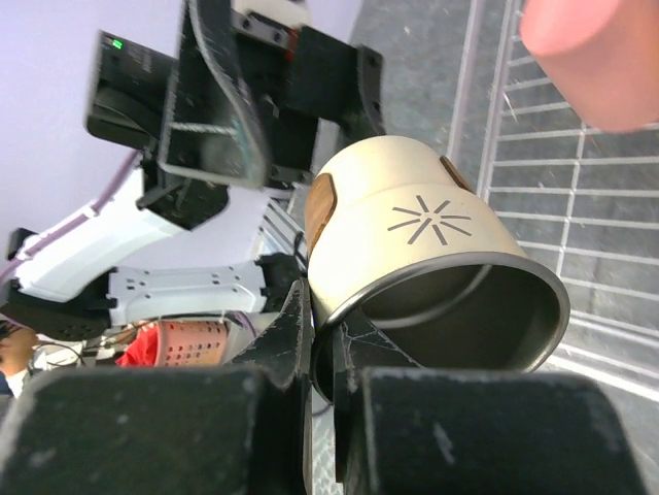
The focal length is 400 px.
Is the camera more than 30 centimetres away from pixel (x=36, y=235)?
1: Yes
2: No
=> 1
From where the camera stands, is pixel (x=68, y=309) or pixel (x=465, y=309) closer?
1: pixel (x=465, y=309)
2: pixel (x=68, y=309)
=> 1
Which is the far one, pixel (x=141, y=87) or pixel (x=624, y=295)?
1: pixel (x=624, y=295)
2: pixel (x=141, y=87)
=> 1
checking depth order, pixel (x=189, y=35) or pixel (x=20, y=138) nearer the camera?
1: pixel (x=189, y=35)
2: pixel (x=20, y=138)
=> 1
